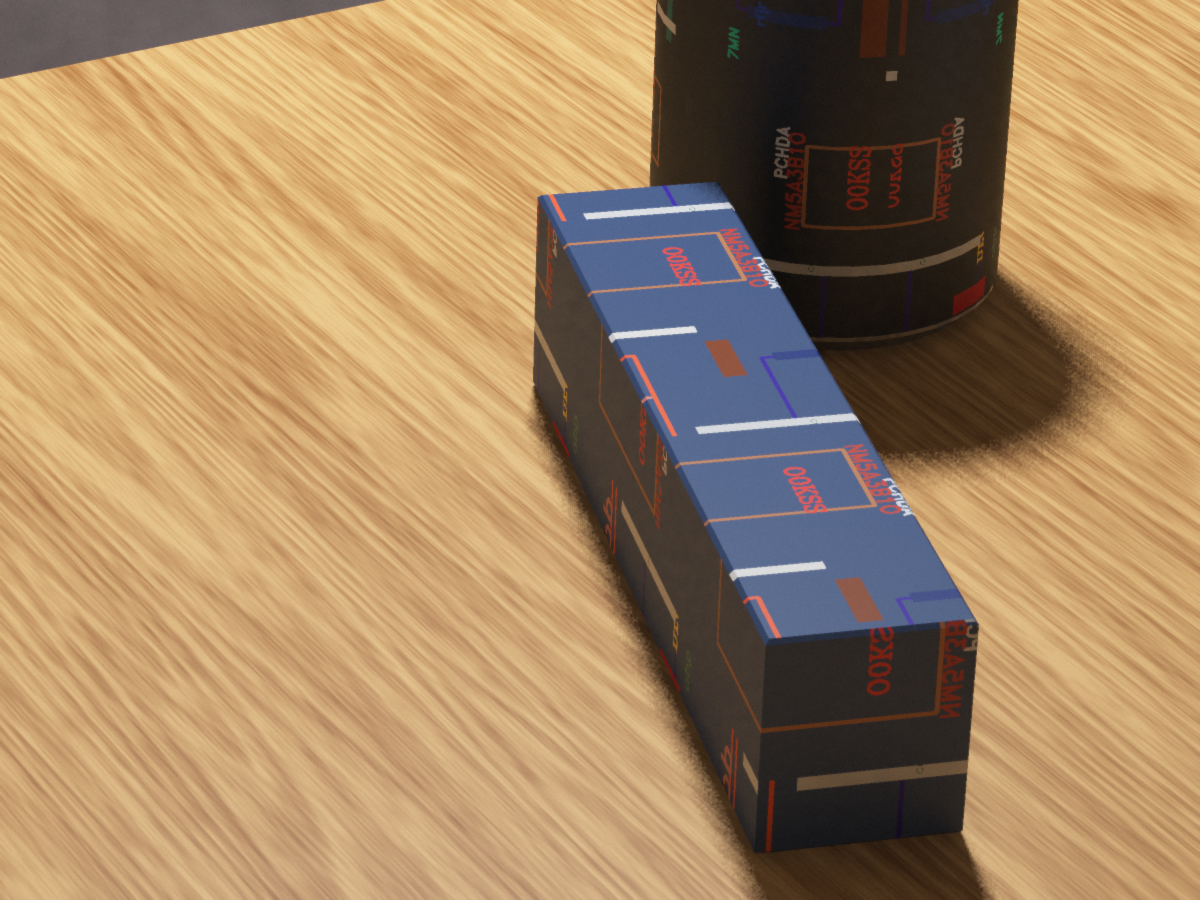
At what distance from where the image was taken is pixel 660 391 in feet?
2.778

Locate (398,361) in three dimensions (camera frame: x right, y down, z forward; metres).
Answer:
(-0.041, -0.018, 0.946)

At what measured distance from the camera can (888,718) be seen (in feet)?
2.572

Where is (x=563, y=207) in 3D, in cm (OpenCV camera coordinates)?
(-0.7, -4.8, 91.3)

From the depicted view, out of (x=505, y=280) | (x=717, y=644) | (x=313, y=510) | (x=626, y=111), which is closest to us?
(x=717, y=644)

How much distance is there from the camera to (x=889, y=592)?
0.786 meters

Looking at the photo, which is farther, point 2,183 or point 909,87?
point 2,183

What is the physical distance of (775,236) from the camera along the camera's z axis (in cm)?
94.1

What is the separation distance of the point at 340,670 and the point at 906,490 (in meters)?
0.129

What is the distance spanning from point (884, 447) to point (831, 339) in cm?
3.8

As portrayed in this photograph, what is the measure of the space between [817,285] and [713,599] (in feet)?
0.507

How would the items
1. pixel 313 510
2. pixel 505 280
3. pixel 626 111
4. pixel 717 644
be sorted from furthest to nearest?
pixel 626 111, pixel 505 280, pixel 313 510, pixel 717 644

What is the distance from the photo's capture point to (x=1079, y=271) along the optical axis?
0.991 meters

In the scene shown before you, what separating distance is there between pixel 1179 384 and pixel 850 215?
76mm

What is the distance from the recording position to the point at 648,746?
0.821m

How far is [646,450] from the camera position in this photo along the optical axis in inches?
33.24

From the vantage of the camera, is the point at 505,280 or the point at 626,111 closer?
the point at 505,280

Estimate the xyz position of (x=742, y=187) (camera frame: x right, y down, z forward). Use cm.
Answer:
(2.9, -5.3, 94.0)

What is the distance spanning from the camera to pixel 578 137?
1043 millimetres

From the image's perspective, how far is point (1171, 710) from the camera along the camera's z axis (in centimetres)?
83.7

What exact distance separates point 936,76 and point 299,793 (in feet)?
0.713

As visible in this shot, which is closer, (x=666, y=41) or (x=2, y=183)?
(x=666, y=41)

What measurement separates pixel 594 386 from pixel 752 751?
0.389 ft
